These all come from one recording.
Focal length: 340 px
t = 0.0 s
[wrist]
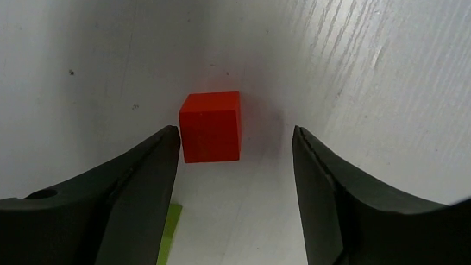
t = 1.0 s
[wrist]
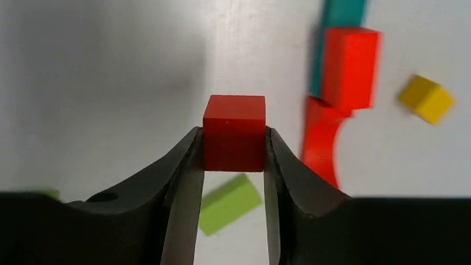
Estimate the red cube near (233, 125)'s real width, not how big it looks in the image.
25 millimeters
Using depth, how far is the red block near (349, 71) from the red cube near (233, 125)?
103 millimeters
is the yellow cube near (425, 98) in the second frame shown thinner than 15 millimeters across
no
